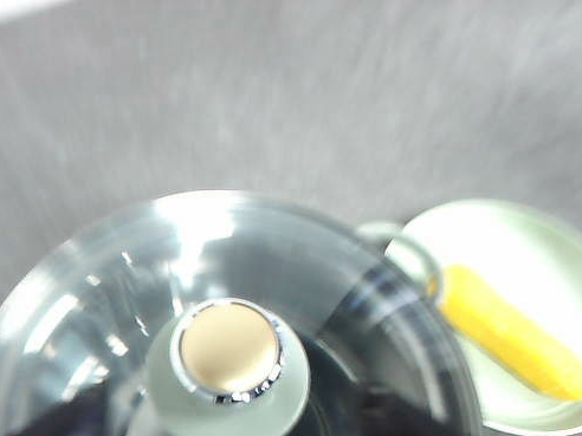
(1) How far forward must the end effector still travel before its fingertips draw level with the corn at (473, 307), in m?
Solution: 0.256 metres more.
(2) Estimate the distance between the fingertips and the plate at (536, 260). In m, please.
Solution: Close to 0.427 metres.
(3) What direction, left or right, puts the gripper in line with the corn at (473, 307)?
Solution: Looks like right.
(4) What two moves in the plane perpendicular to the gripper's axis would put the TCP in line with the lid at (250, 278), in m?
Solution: The in-plane displacement from the gripper axis to the lid at (250, 278) amounts to 0.010 metres to the right and 0.037 metres down.
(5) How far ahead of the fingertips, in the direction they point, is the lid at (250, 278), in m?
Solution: Looks like 0.186 metres.
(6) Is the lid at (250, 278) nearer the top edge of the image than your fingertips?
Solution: Yes.
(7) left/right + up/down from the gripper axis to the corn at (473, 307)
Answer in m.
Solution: Go 0.179 metres to the right and 0.085 metres down.
